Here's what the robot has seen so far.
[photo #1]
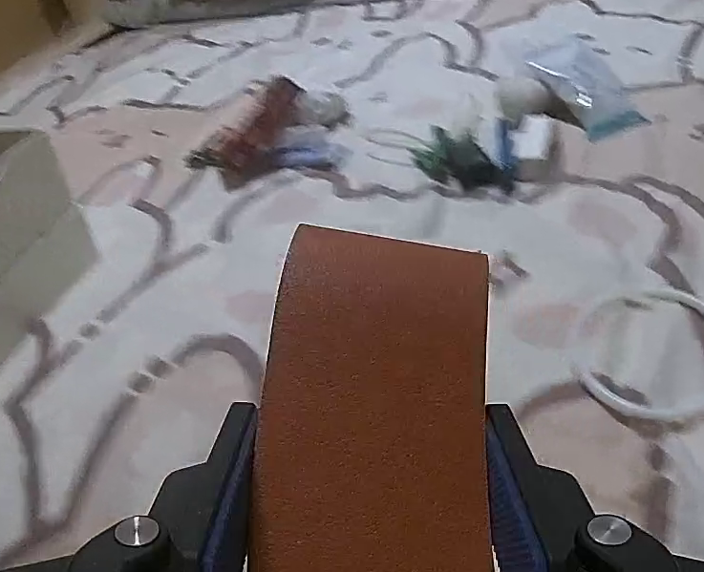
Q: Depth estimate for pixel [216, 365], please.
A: Approximately 30.6 centimetres.
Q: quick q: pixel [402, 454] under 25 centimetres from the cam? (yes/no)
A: yes
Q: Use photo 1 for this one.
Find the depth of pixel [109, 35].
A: 103.8 centimetres or so.
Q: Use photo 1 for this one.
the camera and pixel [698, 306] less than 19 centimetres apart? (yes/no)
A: no
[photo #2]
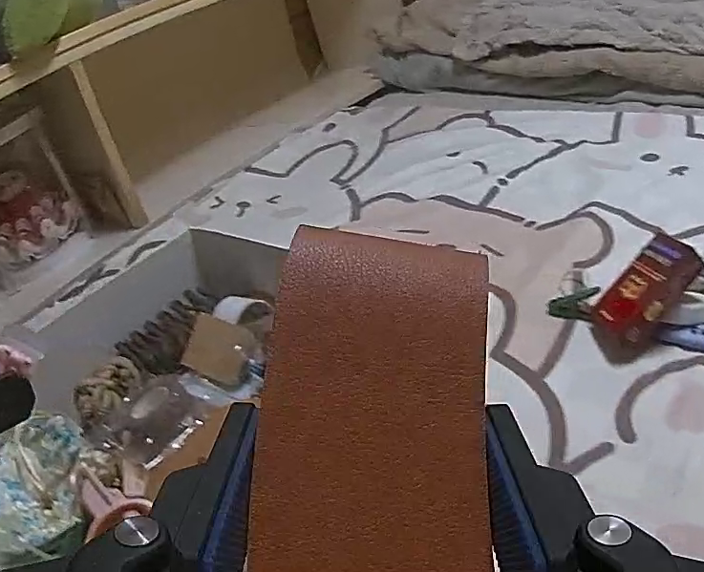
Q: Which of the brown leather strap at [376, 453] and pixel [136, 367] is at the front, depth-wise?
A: The nearer one is the brown leather strap at [376, 453].
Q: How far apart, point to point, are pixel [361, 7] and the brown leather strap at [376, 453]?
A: 120.4 centimetres
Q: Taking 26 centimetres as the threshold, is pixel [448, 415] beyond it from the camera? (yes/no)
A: no
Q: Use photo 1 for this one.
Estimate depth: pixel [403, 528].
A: It's roughly 9.9 centimetres from the lens.
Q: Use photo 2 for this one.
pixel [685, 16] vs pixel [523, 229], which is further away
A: Pixel [685, 16] is further away.
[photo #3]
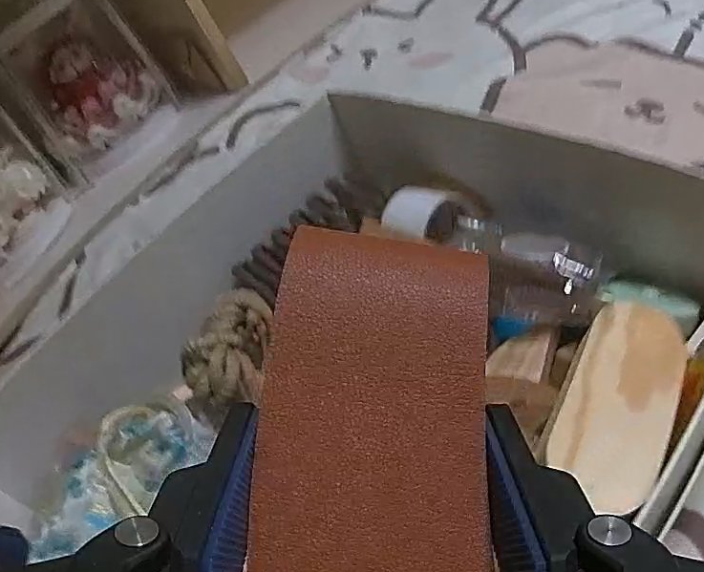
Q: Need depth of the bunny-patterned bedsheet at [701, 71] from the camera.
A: 41.4 centimetres, roughly.
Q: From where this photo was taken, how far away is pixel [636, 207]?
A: 23.4 centimetres, roughly.
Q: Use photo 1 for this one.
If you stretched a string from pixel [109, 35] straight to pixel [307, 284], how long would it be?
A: Around 114.6 centimetres, point to point.
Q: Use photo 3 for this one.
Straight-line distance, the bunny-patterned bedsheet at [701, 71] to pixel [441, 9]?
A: It comes to 32.7 centimetres.
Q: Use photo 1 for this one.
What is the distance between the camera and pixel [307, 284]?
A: Roughly 12.5 centimetres.
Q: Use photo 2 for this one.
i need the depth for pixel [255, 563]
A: Roughly 9.6 centimetres from the viewpoint.
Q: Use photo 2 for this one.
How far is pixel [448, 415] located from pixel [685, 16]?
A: It comes to 89.5 centimetres.
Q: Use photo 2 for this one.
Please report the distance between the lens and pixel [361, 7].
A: Pixel [361, 7] sits about 114.3 centimetres away.
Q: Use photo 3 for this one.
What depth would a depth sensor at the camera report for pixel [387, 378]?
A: Estimated at 11.5 centimetres.
